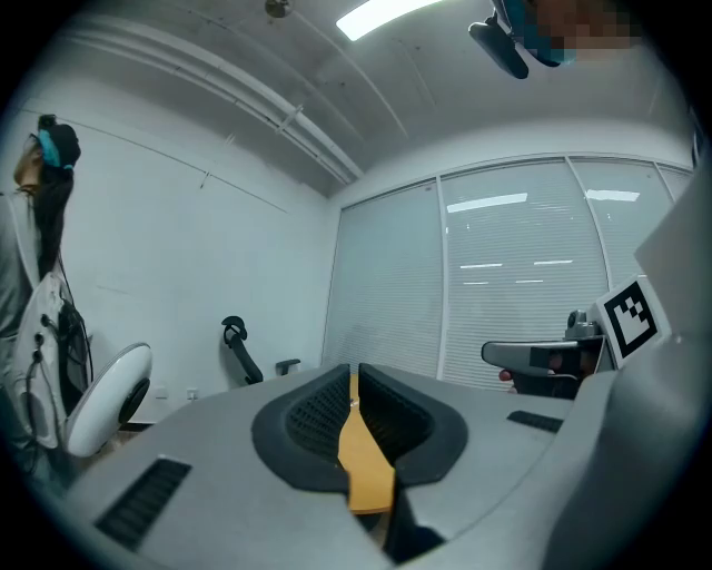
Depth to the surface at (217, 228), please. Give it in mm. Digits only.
1190

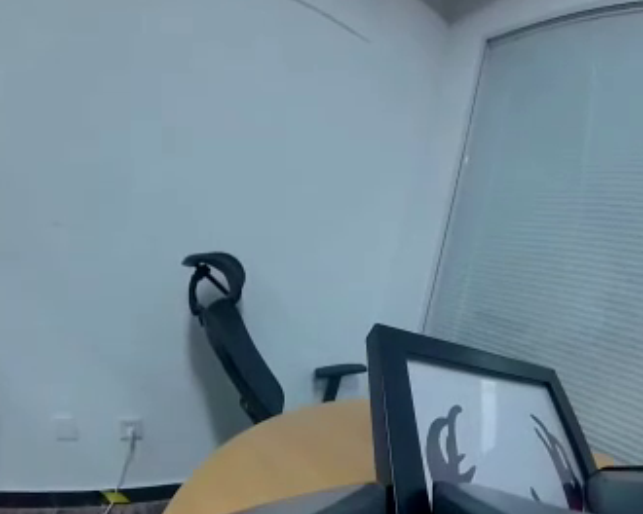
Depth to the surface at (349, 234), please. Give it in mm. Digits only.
1431

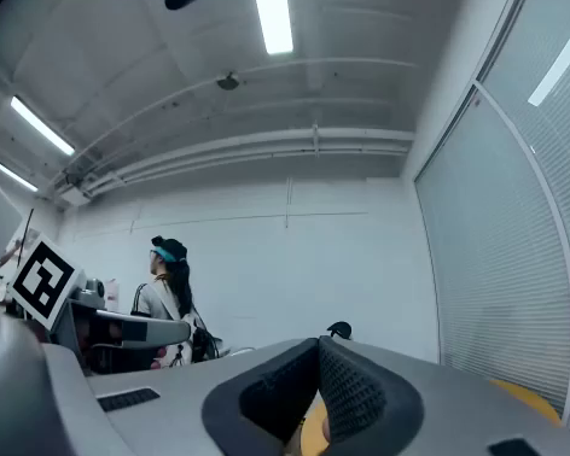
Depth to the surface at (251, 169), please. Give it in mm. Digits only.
2583

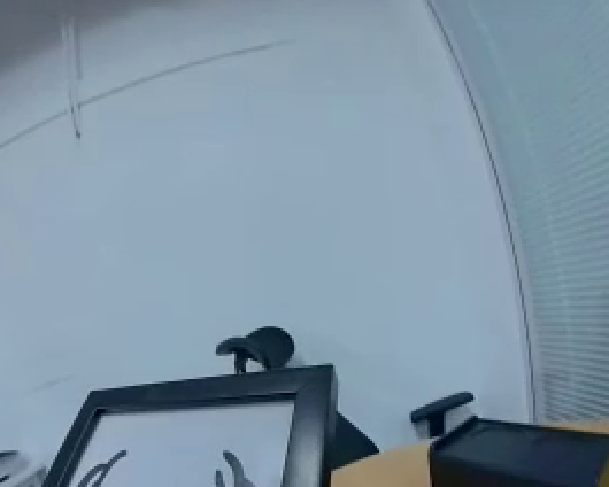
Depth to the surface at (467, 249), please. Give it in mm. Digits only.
1354

